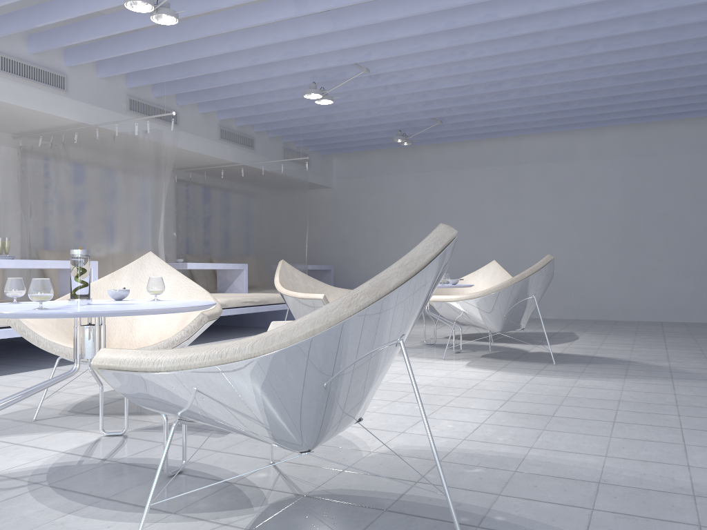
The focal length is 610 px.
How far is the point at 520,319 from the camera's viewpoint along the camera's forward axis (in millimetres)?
4377

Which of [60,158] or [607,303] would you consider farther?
[607,303]

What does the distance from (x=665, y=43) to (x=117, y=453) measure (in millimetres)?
4929

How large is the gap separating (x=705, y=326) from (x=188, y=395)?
23.8ft

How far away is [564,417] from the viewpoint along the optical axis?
2668 mm

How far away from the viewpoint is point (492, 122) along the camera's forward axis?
756cm

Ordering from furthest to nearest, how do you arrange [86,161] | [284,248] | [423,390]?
[284,248], [86,161], [423,390]

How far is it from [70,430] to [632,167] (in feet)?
24.5

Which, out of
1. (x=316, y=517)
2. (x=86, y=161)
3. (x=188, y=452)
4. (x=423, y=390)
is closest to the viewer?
(x=316, y=517)

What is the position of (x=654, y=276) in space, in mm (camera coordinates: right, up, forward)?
(3829, -145, 7797)

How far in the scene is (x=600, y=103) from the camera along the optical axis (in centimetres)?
669

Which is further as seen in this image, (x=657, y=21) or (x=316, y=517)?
(x=657, y=21)

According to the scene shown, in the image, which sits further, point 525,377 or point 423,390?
point 525,377

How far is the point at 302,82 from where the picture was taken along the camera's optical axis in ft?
19.4

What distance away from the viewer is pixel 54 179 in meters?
5.73

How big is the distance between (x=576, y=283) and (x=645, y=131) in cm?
213

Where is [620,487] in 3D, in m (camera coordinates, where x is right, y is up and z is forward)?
(0.79, -0.66, 1.80)

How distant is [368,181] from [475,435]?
24.4ft

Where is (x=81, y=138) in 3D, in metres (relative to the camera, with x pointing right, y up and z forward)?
(-2.73, 1.27, 6.15)

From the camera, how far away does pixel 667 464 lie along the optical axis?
6.61 ft

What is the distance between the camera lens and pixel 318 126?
7.84 meters

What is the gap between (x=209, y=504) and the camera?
5.55 feet

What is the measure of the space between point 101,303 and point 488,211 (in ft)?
23.6
